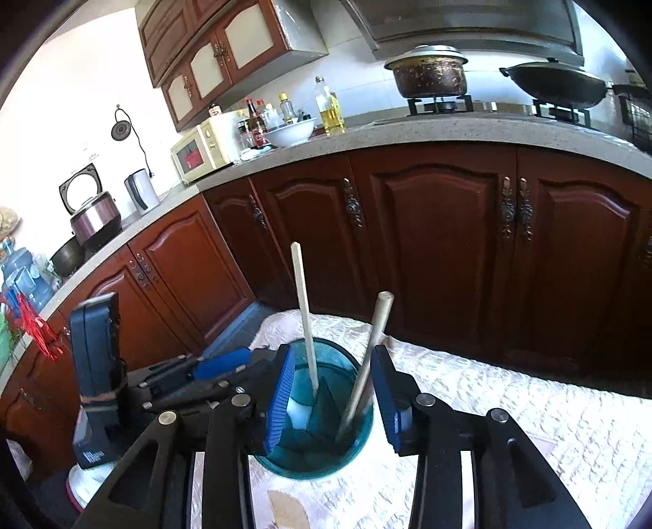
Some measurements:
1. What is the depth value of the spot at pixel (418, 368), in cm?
27.1
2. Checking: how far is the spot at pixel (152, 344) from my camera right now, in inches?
37.2
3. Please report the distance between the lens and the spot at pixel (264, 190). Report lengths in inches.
31.4
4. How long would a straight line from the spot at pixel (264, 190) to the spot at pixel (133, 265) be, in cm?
64.3
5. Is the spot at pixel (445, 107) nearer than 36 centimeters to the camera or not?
No
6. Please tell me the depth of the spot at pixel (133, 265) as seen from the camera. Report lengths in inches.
32.3
